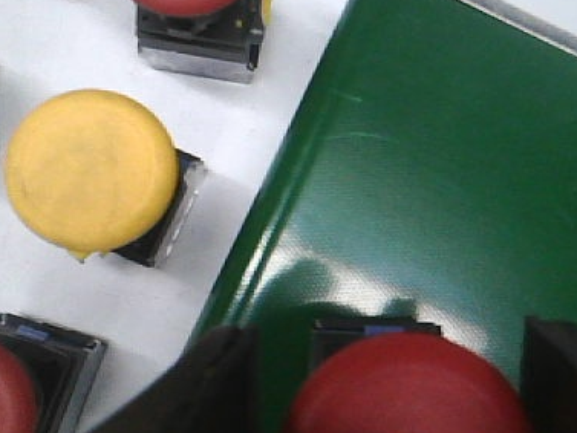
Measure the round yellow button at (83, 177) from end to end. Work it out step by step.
True span ≈ 3.7 cm
Opposite edges: (32, 229), (149, 112)
Span in pixels = √((149 - 32)² + (229 - 112)²) = 165 px
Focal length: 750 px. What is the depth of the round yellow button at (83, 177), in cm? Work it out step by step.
Distance from the camera = focal length · true span / span in pixels = 750 · 3.7 / 165 = 16.8 cm
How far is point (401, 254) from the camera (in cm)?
18.8
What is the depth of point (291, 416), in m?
0.11
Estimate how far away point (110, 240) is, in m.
0.17
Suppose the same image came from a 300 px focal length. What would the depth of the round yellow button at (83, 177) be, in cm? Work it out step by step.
Distance from the camera = focal length · true span / span in pixels = 300 · 3.7 / 165 = 6.7 cm
